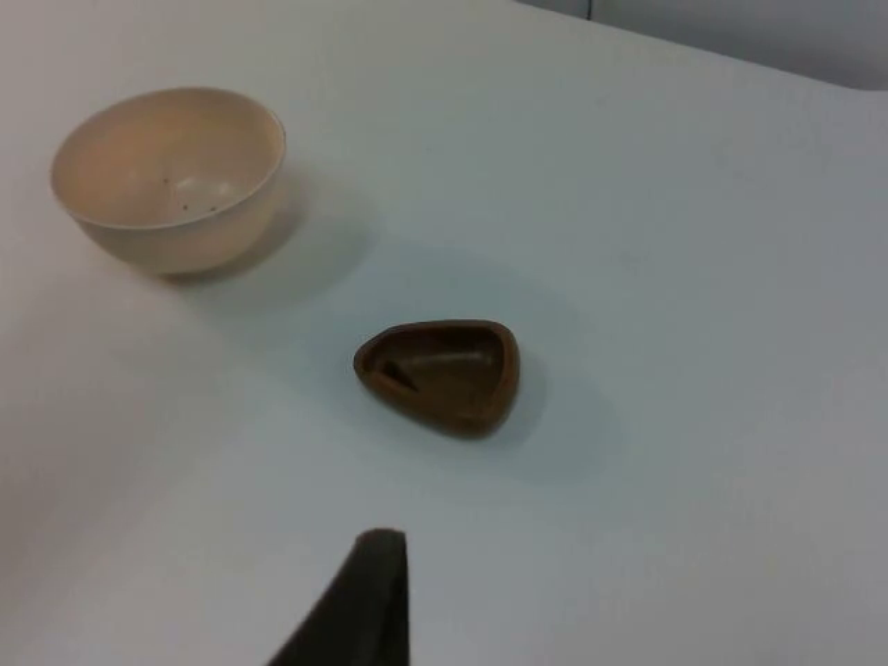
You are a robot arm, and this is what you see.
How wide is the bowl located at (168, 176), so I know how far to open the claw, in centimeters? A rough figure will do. Close to 14 cm.
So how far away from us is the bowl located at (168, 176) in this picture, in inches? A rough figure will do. It's 24 in away.
